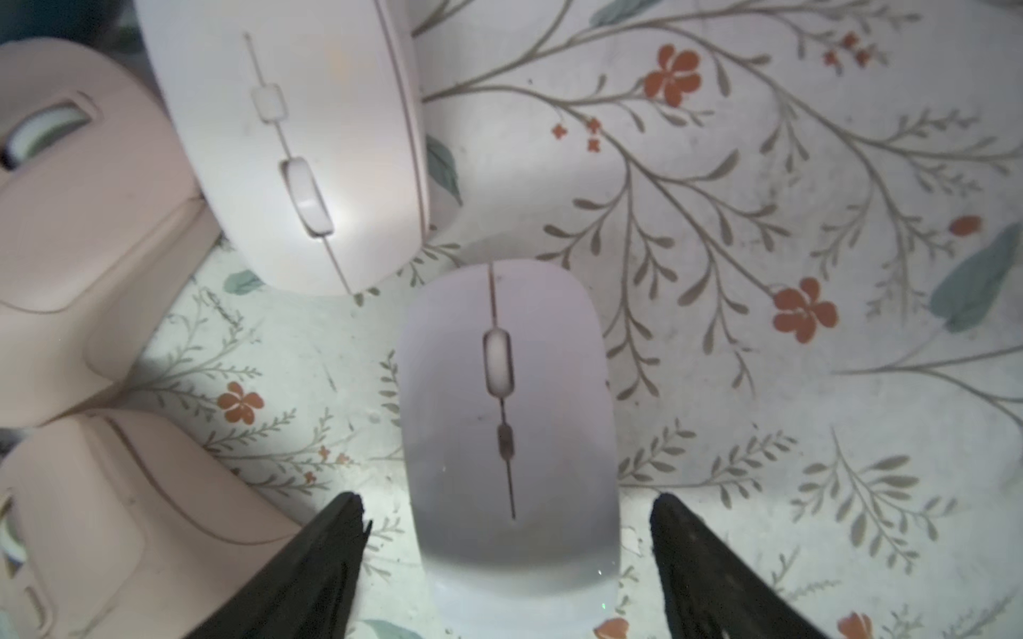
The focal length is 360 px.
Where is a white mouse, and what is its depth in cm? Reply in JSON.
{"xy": [289, 85], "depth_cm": 8.0}
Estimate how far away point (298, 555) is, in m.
0.072
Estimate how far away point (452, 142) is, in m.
0.108
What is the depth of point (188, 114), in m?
0.084
